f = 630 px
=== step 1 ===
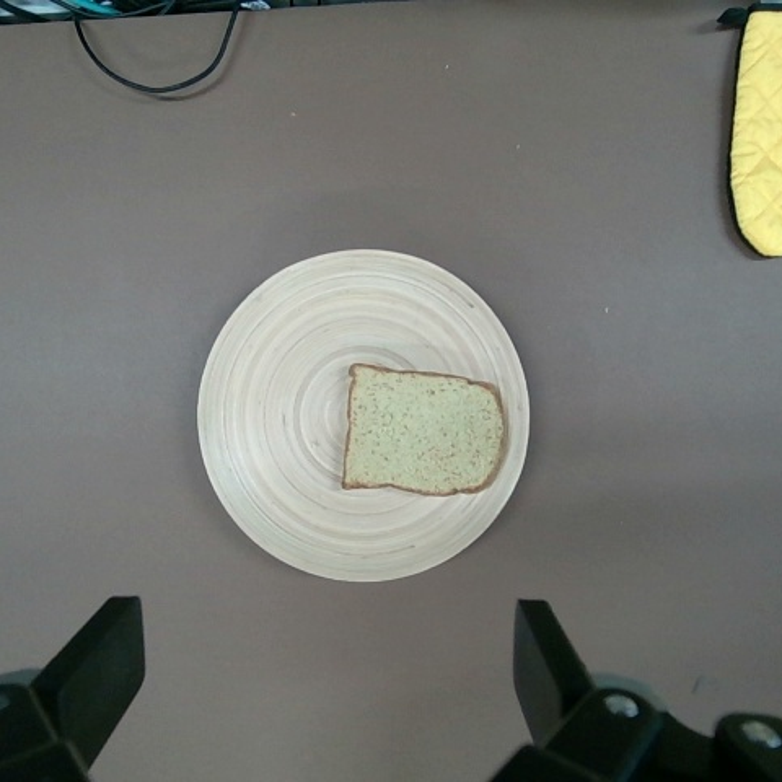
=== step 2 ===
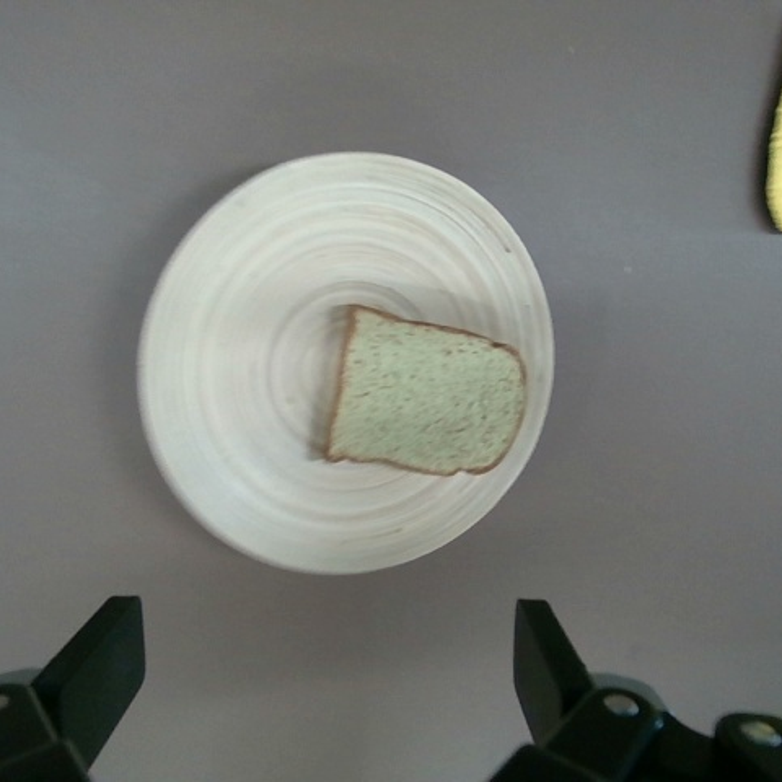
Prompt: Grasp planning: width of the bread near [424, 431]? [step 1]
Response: about 14.4 cm

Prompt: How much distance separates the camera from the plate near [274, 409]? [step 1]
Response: about 59.9 cm

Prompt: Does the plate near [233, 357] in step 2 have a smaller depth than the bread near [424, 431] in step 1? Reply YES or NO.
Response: YES

